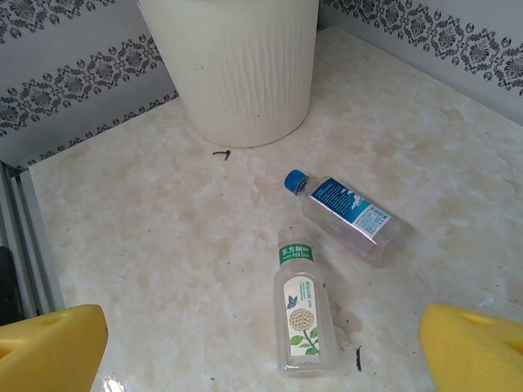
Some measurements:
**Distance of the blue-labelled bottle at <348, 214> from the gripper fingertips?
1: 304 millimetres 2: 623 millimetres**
1

